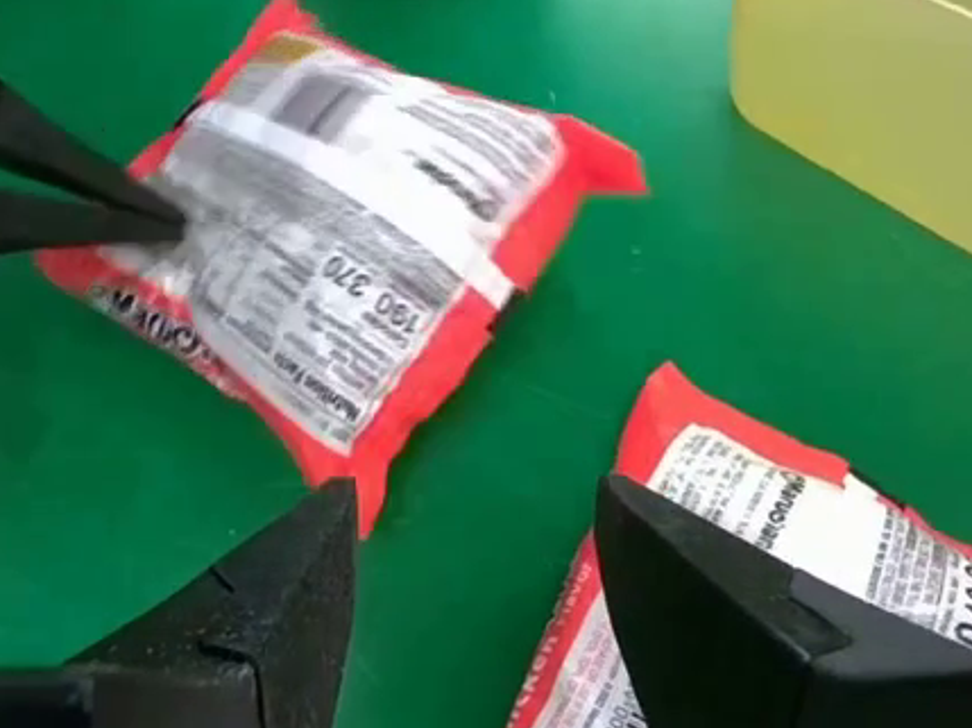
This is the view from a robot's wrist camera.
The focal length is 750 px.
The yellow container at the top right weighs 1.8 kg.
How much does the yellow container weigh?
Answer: 1.8 kg
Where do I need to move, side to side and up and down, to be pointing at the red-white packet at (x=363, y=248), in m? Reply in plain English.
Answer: Translate 0.026 meters left and 0.025 meters up.
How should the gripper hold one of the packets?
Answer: Gently, to avoid crushing the contents
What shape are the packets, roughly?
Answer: Roughly square, like small pillows
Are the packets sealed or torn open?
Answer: They look sealed
